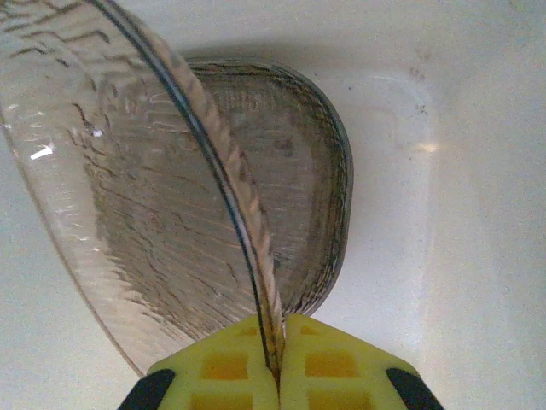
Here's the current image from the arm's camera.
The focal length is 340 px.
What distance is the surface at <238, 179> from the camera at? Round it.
3 in
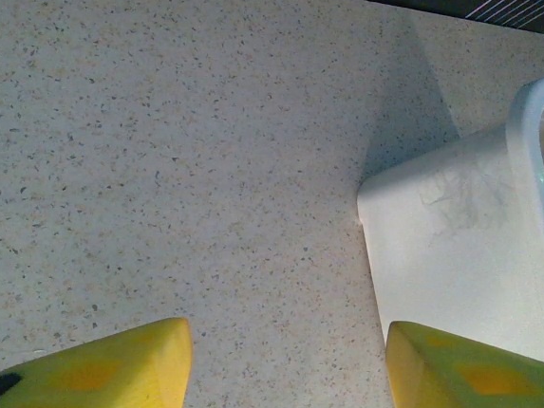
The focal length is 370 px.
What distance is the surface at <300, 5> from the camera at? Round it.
14 in
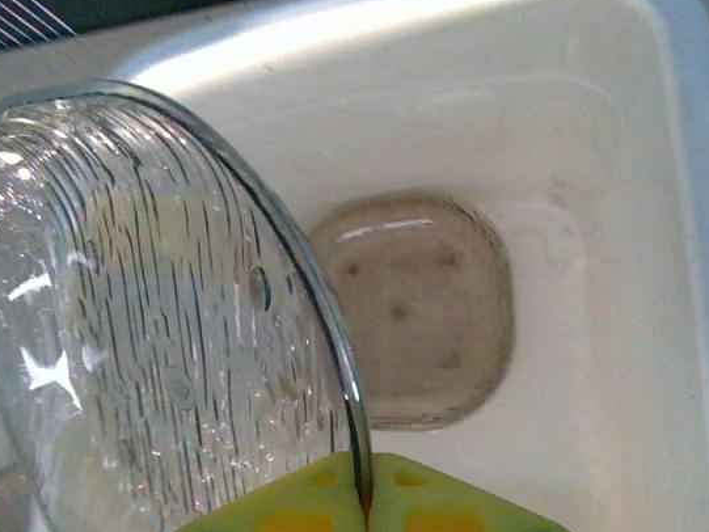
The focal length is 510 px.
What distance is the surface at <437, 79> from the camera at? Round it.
8 in
